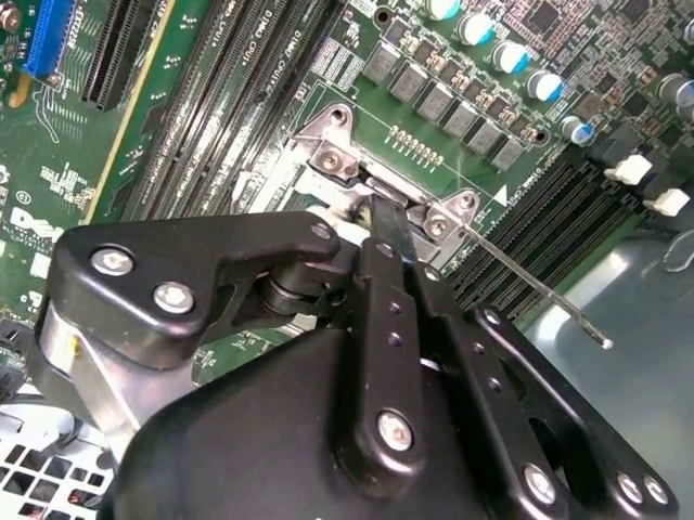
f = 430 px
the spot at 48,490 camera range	23.2 cm
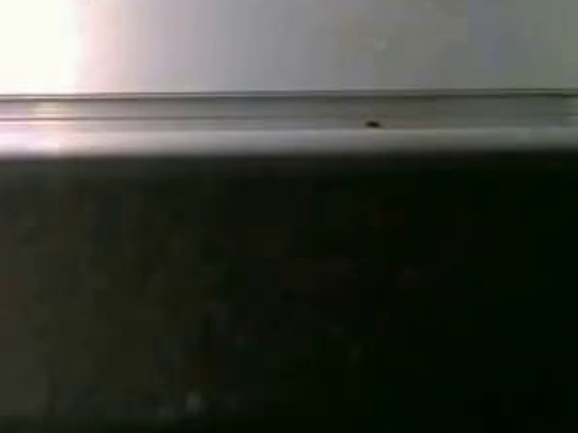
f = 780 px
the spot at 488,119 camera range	19.7 cm
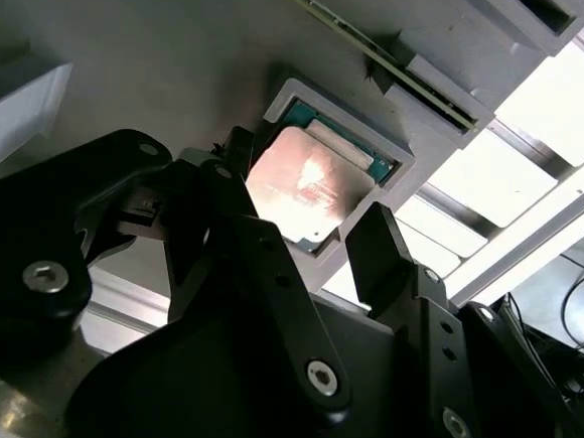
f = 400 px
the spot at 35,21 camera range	13.2 cm
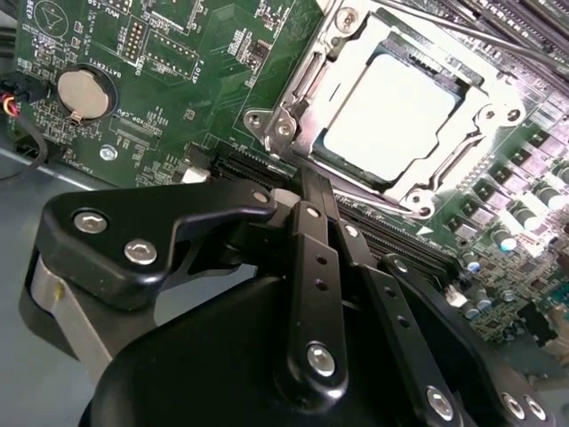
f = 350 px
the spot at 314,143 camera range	15.1 cm
